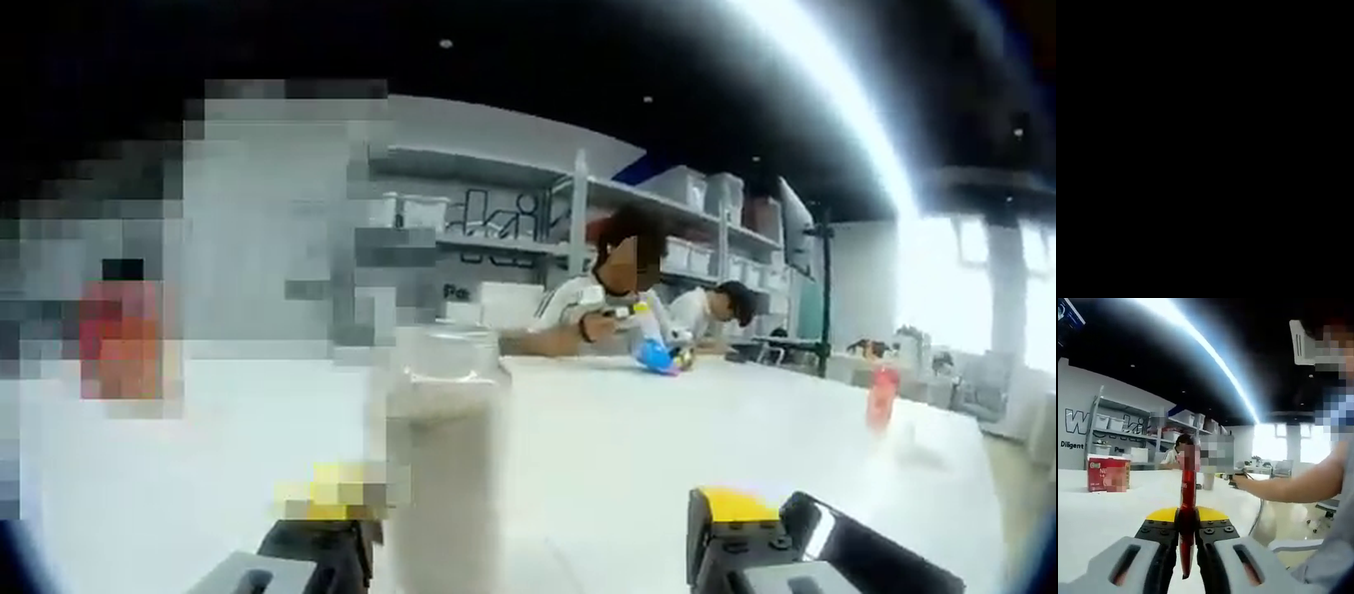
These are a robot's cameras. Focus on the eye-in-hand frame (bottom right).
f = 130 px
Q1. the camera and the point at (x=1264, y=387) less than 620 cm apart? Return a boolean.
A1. True

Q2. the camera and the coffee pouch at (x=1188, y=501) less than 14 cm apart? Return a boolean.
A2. True

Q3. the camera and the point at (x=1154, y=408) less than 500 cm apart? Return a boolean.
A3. True

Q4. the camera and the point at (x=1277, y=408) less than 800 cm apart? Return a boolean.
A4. True

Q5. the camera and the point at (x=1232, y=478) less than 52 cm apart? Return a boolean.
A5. False

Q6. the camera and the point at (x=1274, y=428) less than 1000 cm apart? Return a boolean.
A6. True

